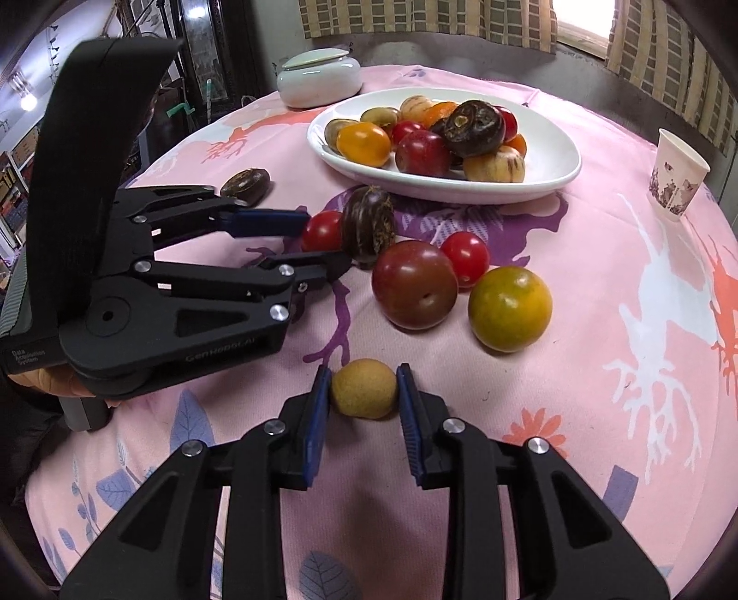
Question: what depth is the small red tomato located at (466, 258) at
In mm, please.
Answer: It's roughly 131mm from the lens.

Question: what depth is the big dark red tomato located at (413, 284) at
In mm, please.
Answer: It's roughly 115mm from the lens.

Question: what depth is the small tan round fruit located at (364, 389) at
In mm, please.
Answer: It's roughly 106mm from the lens.

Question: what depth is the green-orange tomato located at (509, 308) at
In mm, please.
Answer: It's roughly 105mm from the lens.

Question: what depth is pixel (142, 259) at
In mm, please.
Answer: It's roughly 81mm from the lens.

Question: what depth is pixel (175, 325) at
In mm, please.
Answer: It's roughly 71mm from the lens.

